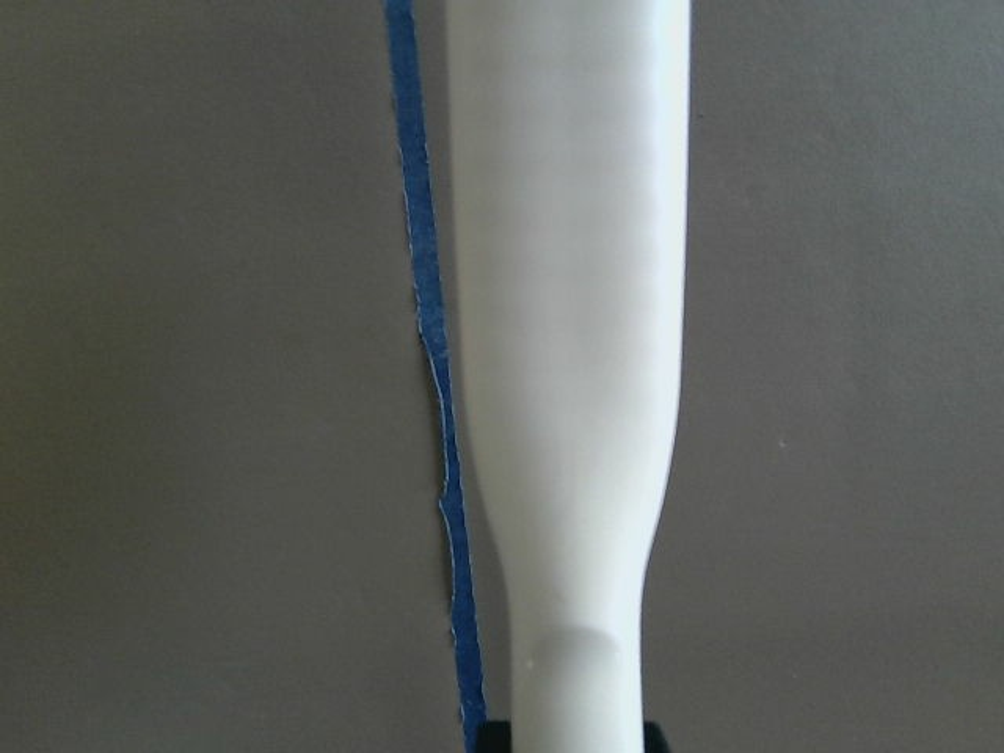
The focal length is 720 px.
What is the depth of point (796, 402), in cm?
26.0
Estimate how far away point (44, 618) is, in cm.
29.7
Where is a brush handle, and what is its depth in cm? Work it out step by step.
Location: (567, 87)
Endpoints: (461, 376), (678, 376)
Size in the image = 678 - 461 = 217 px
True size ≈ 3.6 cm
Distance = focal length × true size / size in the image = 720 × 3.6 / 217 = 11.9 cm
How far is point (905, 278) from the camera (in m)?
0.250
